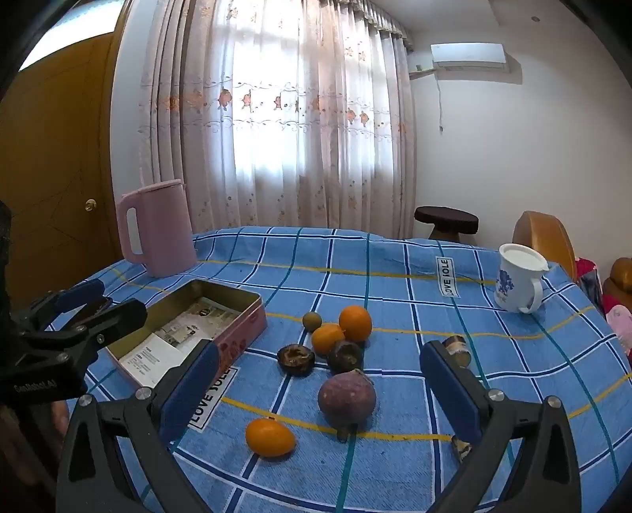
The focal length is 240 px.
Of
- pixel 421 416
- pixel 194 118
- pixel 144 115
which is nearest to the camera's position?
pixel 421 416

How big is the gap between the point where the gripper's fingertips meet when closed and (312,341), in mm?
158

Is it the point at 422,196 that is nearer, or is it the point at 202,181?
the point at 202,181

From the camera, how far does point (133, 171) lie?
76.6 cm

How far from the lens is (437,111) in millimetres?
1884

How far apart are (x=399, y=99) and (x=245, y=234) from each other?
7.460ft

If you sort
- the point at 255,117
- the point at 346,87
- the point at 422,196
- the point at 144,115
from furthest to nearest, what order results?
the point at 422,196
the point at 346,87
the point at 255,117
the point at 144,115

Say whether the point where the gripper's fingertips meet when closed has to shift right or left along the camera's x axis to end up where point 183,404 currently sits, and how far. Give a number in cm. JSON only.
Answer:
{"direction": "left", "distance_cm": 5.0}

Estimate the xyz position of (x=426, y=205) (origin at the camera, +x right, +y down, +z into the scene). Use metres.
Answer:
(1.168, -0.718, 2.370)

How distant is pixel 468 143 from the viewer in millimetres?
1816

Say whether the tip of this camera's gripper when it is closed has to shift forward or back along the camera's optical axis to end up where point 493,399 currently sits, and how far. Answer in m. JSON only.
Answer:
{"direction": "back", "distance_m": 0.073}

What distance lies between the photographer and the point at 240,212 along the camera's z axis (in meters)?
1.237

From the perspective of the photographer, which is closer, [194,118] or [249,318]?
[249,318]

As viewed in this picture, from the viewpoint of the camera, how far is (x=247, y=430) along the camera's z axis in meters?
0.162

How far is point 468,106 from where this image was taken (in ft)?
5.361

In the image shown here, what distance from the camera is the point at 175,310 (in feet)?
1.122

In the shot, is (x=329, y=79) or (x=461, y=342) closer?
(x=461, y=342)

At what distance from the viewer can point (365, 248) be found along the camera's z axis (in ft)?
1.566

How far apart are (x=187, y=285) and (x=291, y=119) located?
4.266 feet

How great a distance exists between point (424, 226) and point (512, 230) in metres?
0.968

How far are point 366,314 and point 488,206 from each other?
7.842ft

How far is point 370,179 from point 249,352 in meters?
1.885

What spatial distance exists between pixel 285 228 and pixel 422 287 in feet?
1.089

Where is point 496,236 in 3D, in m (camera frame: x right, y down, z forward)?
(1.773, -0.352, 1.930)

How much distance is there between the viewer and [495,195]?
1.814 metres

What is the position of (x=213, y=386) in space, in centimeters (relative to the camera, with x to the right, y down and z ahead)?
(-11.7, 12.8, 22.9)

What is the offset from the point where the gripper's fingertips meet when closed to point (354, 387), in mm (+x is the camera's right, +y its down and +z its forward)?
(28, 58, 52)
